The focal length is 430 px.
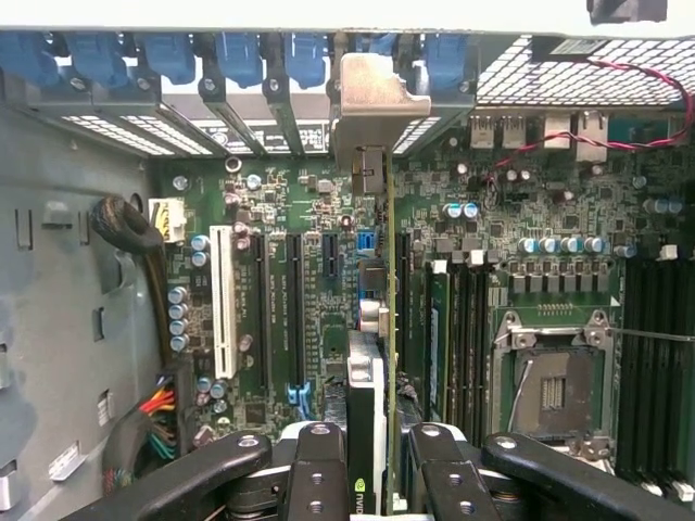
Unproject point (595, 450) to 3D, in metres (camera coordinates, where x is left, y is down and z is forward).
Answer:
(-0.155, 0.116, 0.263)

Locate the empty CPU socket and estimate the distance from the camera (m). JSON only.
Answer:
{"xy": [553, 379], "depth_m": 0.262}

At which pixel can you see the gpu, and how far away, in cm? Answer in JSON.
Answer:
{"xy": [365, 434], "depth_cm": 12.4}

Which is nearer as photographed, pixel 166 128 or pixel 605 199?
pixel 166 128

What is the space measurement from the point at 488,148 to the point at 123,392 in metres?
0.228

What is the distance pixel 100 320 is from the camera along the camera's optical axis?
19.0cm

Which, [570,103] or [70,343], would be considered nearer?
[70,343]

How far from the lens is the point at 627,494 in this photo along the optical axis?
80 millimetres

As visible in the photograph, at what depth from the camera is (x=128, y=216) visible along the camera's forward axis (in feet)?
0.641

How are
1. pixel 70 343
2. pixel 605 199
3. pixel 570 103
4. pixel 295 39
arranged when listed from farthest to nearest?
pixel 605 199 → pixel 570 103 → pixel 70 343 → pixel 295 39

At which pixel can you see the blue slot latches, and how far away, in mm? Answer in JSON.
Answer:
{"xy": [240, 55], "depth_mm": 122}

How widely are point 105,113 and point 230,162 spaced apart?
10.1cm

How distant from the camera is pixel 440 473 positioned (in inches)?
3.41

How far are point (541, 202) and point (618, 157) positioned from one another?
0.175ft

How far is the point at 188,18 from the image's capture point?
3.71 inches

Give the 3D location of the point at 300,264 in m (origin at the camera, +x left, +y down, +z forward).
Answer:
(0.026, -0.001, 0.245)

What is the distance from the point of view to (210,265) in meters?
0.244

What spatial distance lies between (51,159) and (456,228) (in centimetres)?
19.9

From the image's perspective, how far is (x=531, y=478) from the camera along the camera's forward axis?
0.090 m

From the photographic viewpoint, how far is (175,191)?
24.3cm
